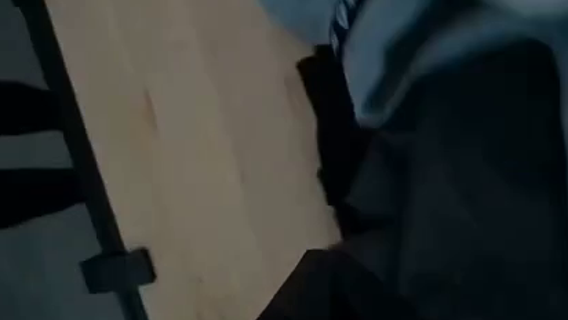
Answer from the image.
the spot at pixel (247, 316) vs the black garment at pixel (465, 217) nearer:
The black garment at pixel (465, 217).
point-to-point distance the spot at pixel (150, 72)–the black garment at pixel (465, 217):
216mm.
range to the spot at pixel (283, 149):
279mm.
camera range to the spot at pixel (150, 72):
298mm.
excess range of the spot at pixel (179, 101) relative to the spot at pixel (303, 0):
66mm.
